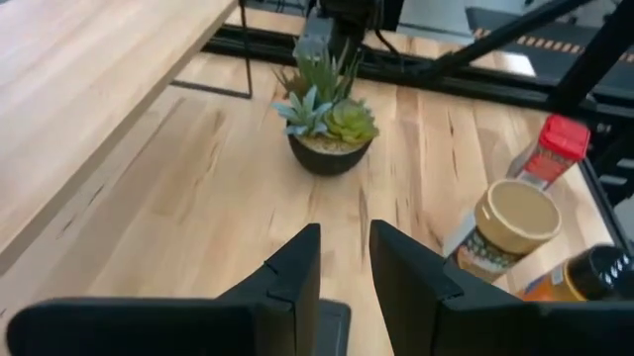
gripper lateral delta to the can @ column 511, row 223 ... right 13.8cm
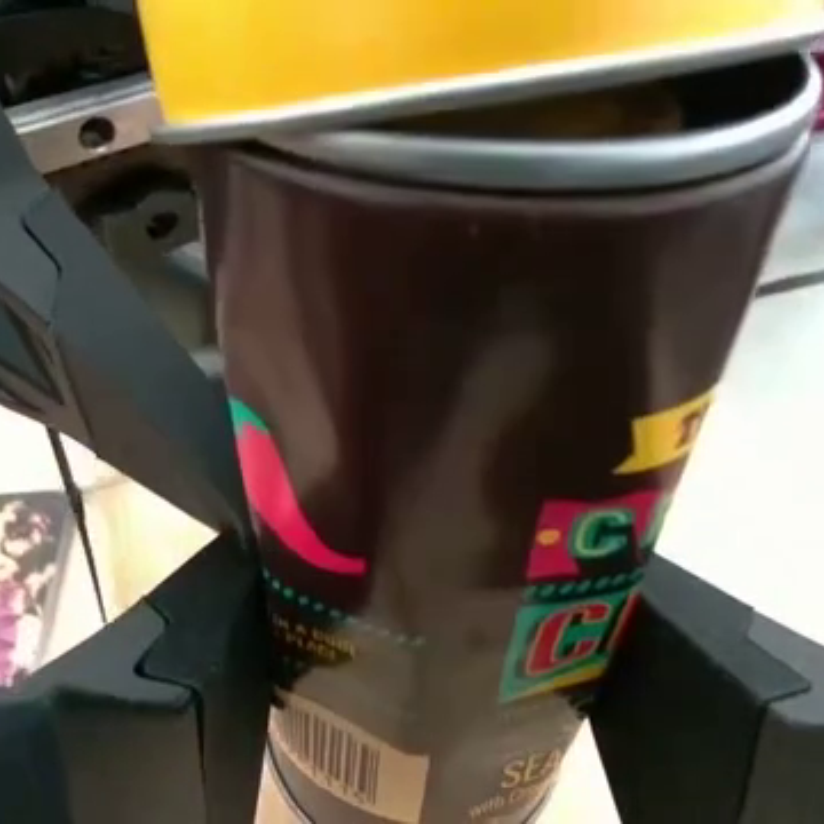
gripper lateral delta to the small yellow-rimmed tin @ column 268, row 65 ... left 1.6cm
